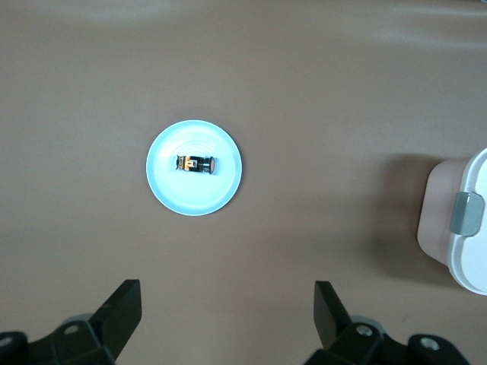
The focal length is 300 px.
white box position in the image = [466, 251]
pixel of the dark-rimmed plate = Not visible.
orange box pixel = No orange box visible.
